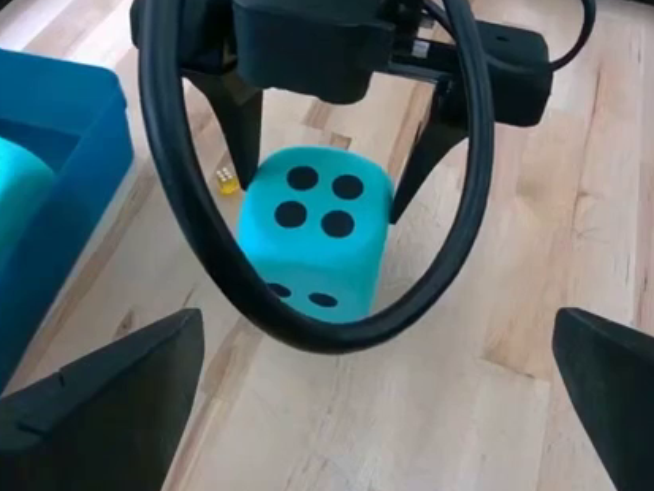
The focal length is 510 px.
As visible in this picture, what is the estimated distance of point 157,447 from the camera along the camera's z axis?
0.284 ft

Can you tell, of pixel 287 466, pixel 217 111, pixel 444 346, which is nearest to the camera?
pixel 217 111

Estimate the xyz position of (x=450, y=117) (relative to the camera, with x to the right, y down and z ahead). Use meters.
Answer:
(0.054, -0.055, 0.221)

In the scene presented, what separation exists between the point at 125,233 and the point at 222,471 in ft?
0.568

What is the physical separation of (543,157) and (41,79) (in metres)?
0.378

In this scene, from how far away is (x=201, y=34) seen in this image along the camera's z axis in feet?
0.726

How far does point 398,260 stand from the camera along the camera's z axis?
351 mm

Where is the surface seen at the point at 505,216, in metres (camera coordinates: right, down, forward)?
(0.131, -0.021, 0.371)

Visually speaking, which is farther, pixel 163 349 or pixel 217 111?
pixel 217 111

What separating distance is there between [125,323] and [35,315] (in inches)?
2.10

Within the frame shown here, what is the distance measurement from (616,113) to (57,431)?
0.481m

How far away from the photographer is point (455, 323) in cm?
32.8

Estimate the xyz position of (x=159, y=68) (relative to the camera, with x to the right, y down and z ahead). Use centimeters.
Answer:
(-3.3, -3.5, 10.1)

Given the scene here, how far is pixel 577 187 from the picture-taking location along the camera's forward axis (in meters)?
0.387

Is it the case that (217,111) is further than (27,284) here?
No

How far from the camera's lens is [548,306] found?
33.5 centimetres

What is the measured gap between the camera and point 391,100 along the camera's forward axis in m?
0.429

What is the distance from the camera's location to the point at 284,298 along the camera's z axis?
0.295 m

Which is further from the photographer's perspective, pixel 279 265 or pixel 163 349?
pixel 279 265

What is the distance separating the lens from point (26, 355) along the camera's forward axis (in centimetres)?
31.3

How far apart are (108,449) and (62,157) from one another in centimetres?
37.0

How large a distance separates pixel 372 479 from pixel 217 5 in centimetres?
25.1

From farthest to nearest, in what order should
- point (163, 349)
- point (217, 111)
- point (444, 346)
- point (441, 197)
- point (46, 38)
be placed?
point (46, 38) → point (441, 197) → point (444, 346) → point (217, 111) → point (163, 349)
